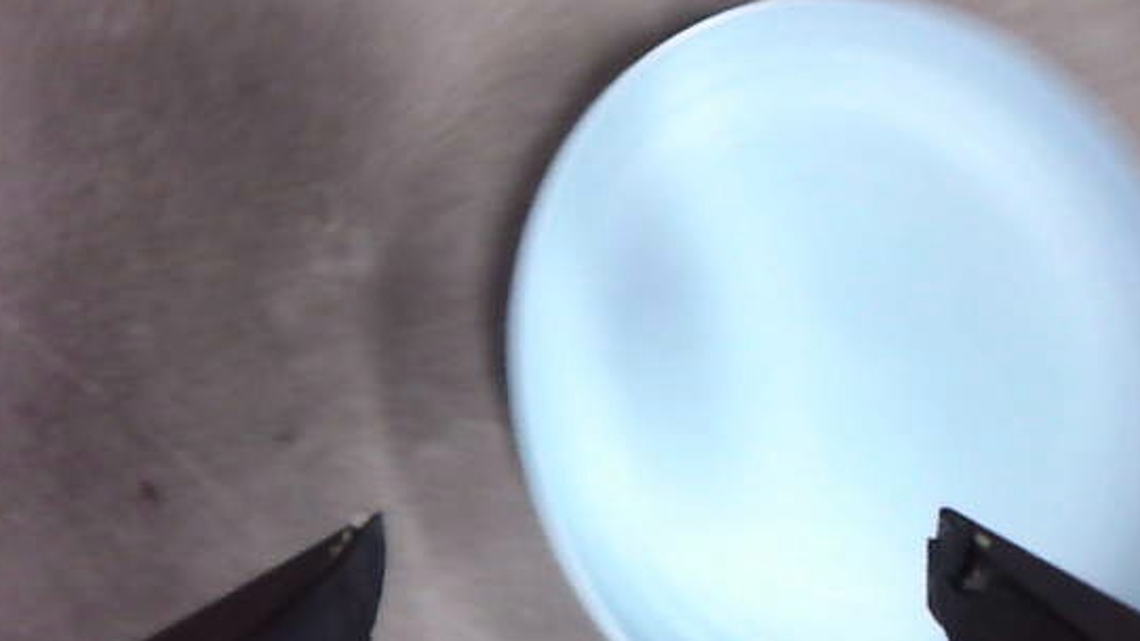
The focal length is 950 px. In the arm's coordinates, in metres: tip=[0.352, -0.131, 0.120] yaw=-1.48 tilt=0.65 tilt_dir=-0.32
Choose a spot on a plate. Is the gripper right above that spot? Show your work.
Plate: pixel (867, 382)
Going straight down, the gripper lands at: (528, 560)
Offset right in the picture ≈ 0.095 m
Offset up in the picture ≈ 0.050 m
Picture right, in the arm's axes = (cos(yaw), sin(yaw)) = (cos(-1.48), sin(-1.48)) = (0.091, -0.996)
Picture up, in the arm's axes = (-sin(yaw), cos(yaw)) = (0.996, 0.091)
Move = offset right · picture right + offset up · picture up = 0.095 · (0.091, -0.996) + 0.050 · (0.996, 0.091) = (0.058, -0.090) m
Goal = tip + move = (0.352, -0.131) + (0.058, -0.090) = (0.410, -0.221) m
Distance to move = √(0.058² + (-0.090)²) = 0.107 m
Lined up (within 0.02 m)? 0.107 ≥ 0.02, so no
